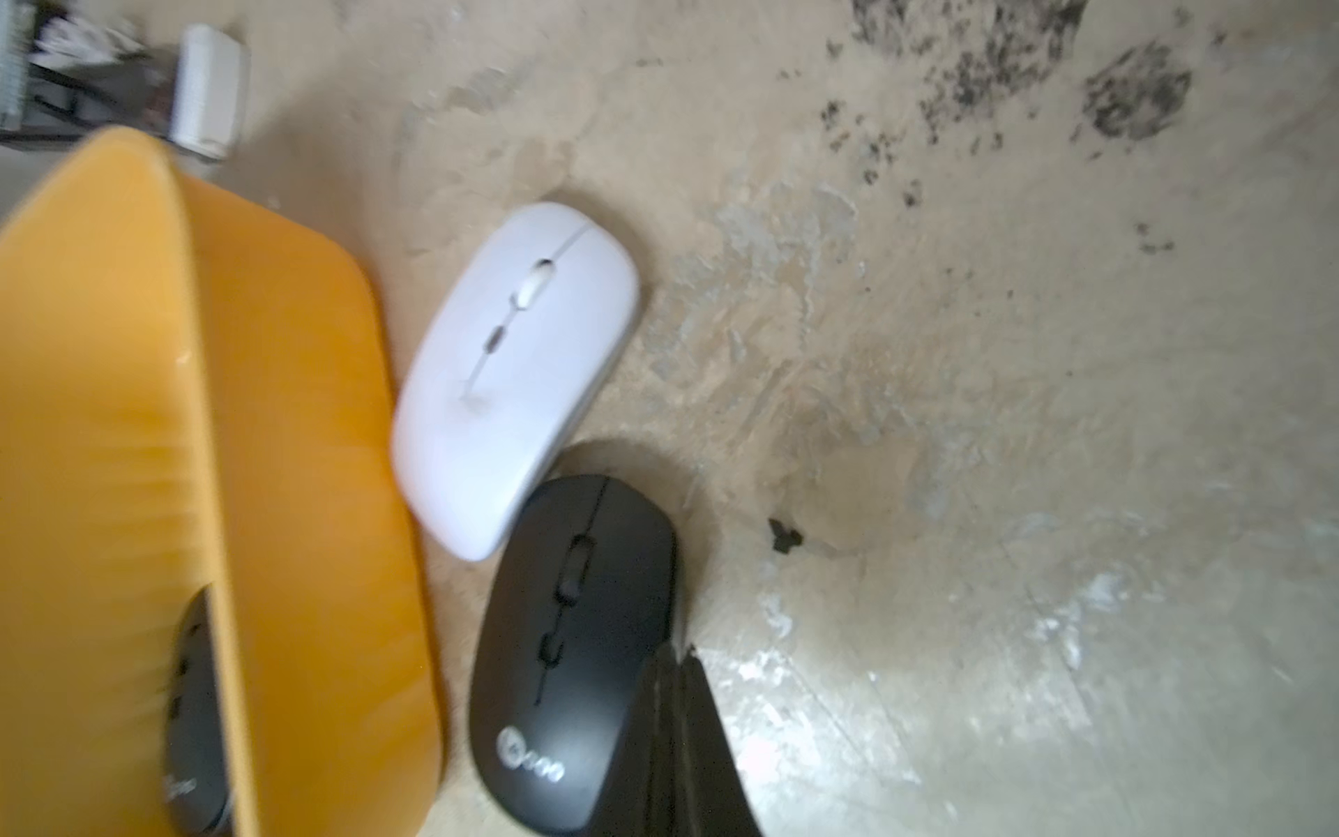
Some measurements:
**From the camera's point of view, is the yellow bin at pixel (155, 358) or the matte white mouse at pixel (523, 344) farther away?**
The yellow bin.

**How long is the matte white mouse at pixel (523, 344) please?**
105 millimetres.

**Depth reading at the black mouse at pixel (579, 620)?**
125 millimetres.

